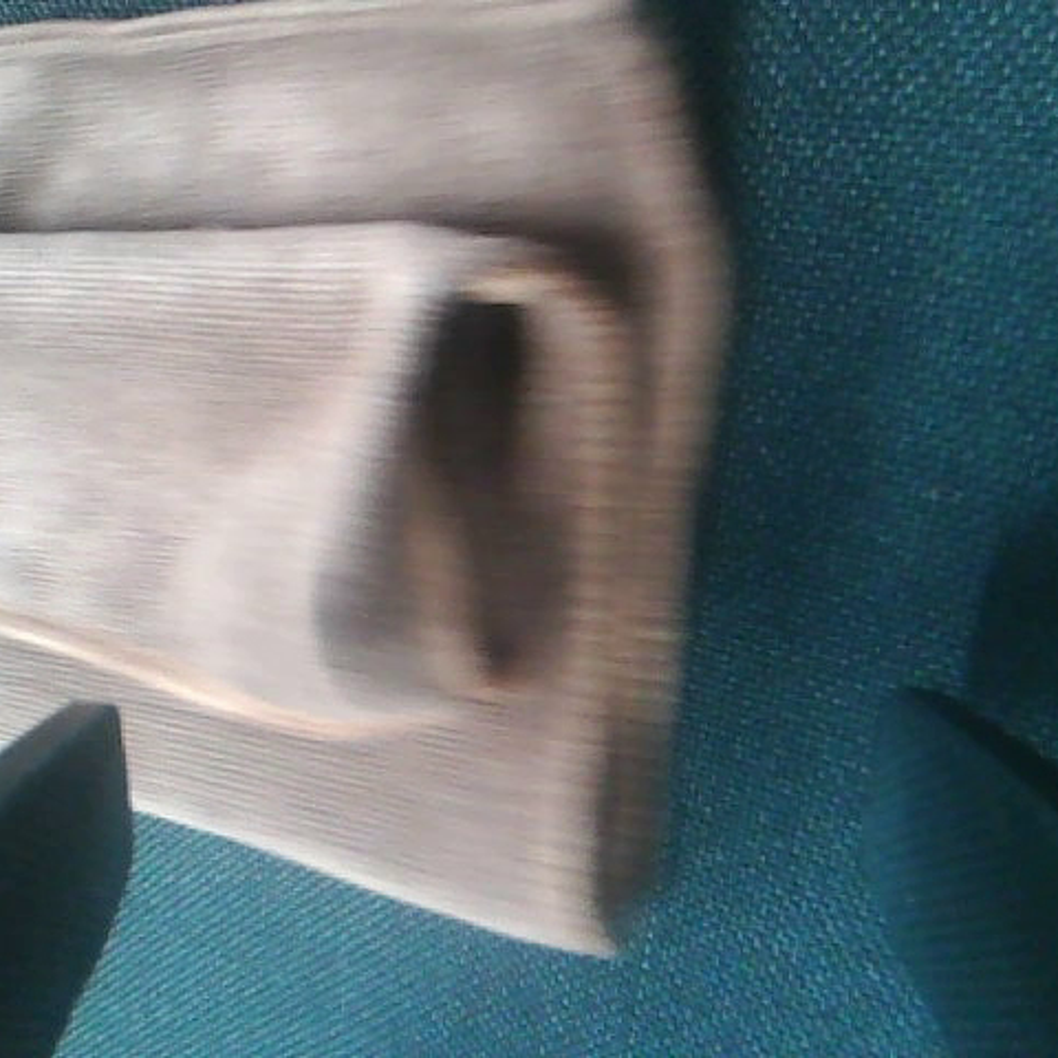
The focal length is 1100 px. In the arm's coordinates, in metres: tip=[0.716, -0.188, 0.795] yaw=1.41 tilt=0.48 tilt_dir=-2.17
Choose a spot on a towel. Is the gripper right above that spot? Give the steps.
Towel: pixel (228, 441)
Where the gripper would land: (593, 682)
Gap right in the picture ≈ -0.054 m
Gap up in the picture ≈ 0.031 m
Picture right, in the arm's axes = (cos(yaw), sin(yaw)) = (cos(1.41), sin(1.41)) = (0.160, 0.987)
Picture up, in the arm's axes = (-sin(yaw), cos(yaw)) = (-0.987, 0.160)
Move = gap right × picture right + gap up × picture up = -0.054 × (0.160, 0.987) + 0.031 × (-0.987, 0.160) = (-0.039, -0.048) m
New position = tip + move = (0.716, -0.188) + (-0.039, -0.048) = (0.677, -0.236) m
Distance to move = √((-0.039)² + (-0.048)²) = 0.062 m
Lined up (within 0.02 m)? 0.062 ≥ 0.02, so no
